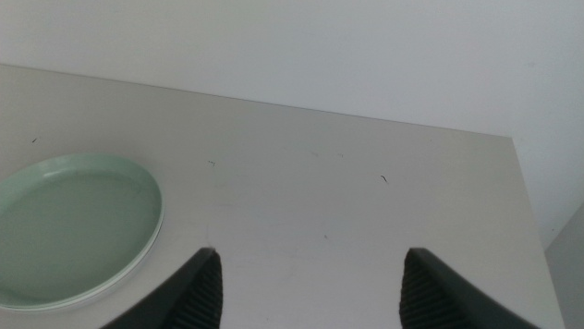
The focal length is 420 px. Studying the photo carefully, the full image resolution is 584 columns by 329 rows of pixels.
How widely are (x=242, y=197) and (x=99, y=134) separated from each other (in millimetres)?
214

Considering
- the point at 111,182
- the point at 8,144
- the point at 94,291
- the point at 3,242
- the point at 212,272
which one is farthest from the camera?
the point at 8,144

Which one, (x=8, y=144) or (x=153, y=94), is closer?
(x=8, y=144)

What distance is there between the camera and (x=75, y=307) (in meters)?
0.378

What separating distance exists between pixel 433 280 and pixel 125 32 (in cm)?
59.3

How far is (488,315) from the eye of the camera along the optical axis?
81 mm

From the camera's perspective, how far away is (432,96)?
1.836 ft

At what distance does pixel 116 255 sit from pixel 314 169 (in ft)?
0.790

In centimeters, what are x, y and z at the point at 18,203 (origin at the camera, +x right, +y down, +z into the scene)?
(-29.4, 4.2, 45.3)

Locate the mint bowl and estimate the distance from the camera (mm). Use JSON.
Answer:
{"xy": [72, 225], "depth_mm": 439}

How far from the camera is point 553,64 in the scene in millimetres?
499

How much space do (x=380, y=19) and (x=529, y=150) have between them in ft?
0.951

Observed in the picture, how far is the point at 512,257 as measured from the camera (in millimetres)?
439

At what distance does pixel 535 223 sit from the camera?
473 mm

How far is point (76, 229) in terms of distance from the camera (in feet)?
1.425

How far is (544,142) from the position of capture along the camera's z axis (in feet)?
1.893

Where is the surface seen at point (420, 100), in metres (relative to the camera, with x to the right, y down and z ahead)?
(0.174, -0.087, 0.566)

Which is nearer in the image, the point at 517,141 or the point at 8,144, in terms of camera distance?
the point at 8,144
